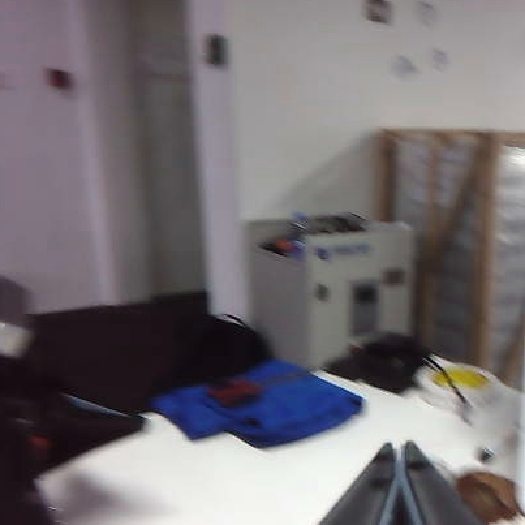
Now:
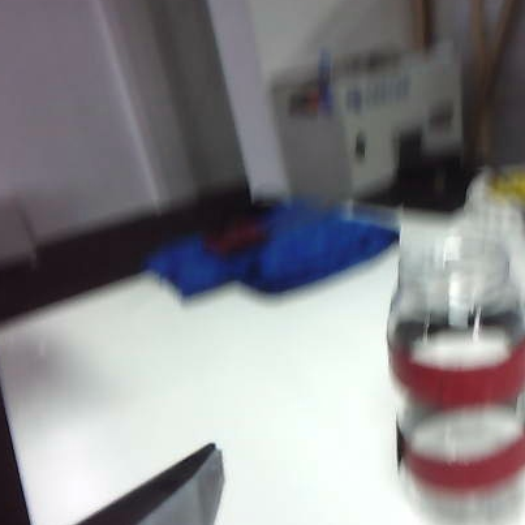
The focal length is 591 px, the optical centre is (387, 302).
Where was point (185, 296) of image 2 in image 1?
[193, 438]
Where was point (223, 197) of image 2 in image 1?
[176, 303]
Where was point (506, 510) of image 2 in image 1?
out of view
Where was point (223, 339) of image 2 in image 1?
[224, 480]
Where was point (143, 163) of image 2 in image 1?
[104, 262]
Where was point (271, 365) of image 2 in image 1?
[264, 508]
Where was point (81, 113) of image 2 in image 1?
[53, 209]
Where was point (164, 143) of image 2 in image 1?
[128, 246]
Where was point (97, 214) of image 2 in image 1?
[45, 304]
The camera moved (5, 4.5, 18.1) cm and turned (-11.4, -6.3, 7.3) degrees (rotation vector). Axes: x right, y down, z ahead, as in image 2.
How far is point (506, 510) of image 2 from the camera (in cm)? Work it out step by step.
Match in image 1: out of view, so can't triangulate
Depth by eye ~ 28.2 cm
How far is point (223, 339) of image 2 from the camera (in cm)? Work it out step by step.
Match in image 1: (224, 480)
Lens distortion: small
Corrected for the turn = (224, 480) rotated by (11.4, 6.3, -7.3) degrees = (312, 369)
Parallax in x = 312 - 223 = 89 px
Pixels from centre = 312 - 387 = -75 px
Depth = (focal length * move right - pixels from centre * move ahead) / parallax = (591 * 5 - (-75) * 18.1) / 89 = (2955 - (-1357.5)) / 89 = 4312.5 / 89 = 48.5 cm
